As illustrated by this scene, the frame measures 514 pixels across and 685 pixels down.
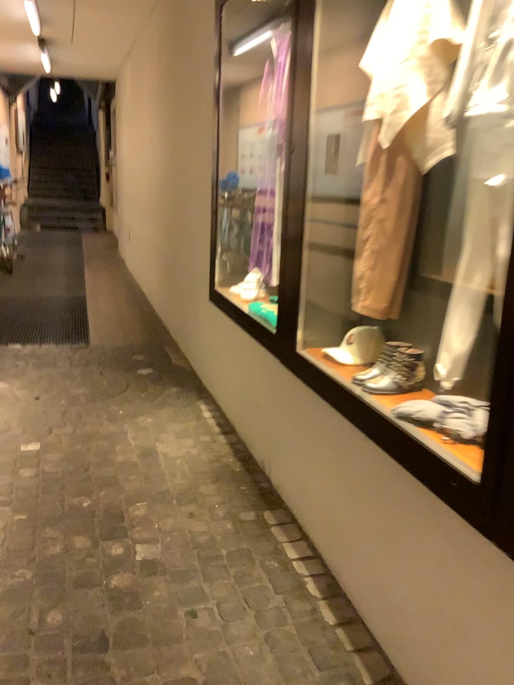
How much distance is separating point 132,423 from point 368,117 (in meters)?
1.92

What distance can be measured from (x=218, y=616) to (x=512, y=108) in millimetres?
1559

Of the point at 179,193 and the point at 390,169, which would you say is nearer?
the point at 390,169

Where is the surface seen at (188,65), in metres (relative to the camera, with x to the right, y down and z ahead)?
(-0.44, -1.77, 4.16)

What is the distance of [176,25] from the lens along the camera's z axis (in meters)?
4.54

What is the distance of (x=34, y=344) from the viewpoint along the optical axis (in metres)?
4.60

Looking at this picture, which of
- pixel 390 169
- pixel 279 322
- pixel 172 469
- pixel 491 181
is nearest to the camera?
pixel 491 181

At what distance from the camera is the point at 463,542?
1.41 m

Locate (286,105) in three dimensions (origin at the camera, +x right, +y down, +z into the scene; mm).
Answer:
(120, -974, 2663)

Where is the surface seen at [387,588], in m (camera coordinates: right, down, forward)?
(0.35, 0.67, 1.77)

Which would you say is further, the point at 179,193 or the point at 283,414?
the point at 179,193

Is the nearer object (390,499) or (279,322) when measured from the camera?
(390,499)

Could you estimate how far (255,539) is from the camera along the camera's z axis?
2311mm

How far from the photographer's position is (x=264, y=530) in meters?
2.37

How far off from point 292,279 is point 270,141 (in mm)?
1045

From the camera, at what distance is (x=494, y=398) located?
1.27 metres

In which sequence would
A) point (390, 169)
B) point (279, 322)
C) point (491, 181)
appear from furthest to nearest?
point (279, 322), point (390, 169), point (491, 181)

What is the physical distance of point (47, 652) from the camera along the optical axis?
5.70ft

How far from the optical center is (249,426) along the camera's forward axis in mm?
3028

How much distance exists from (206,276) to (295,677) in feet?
8.59

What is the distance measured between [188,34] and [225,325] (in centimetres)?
207

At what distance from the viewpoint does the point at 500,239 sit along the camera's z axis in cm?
162

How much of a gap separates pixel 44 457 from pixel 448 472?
1.94 metres
